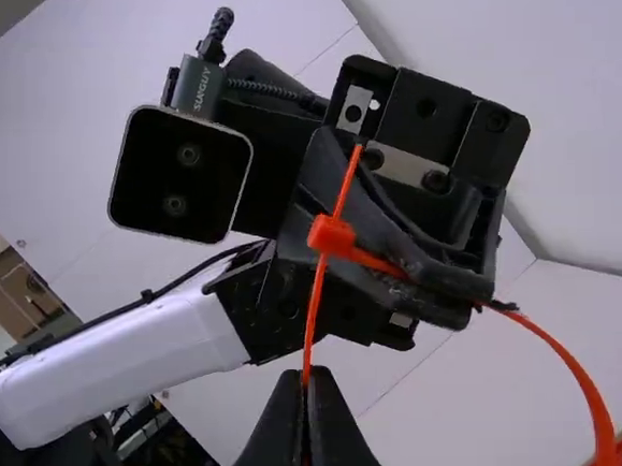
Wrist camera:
Q: What's the z-distance of the surface at (9, 321) from the camera? Measure in centimeters.
A: I'd estimate 246.5 cm.
Q: is the camera less than 50 cm away from the surface at (303, 106)
A: yes
Q: Could you work out the distance between the surface at (343, 107) and the surface at (303, 106)? Measure in centimeters.
A: Roughly 5.6 cm.
Q: State how much farther from the camera the surface at (569, 255) is than the surface at (407, 82). Measure in centimeters.
A: The surface at (569, 255) is 66.6 cm farther back.
Q: How far into the scene is the surface at (482, 409), counting from the camera? Measure in centimeters.
A: Roughly 64.8 cm.
Q: How far off is the surface at (343, 107) from whoever took this picture? Measure in centimeters.
A: Estimated at 15.3 cm.
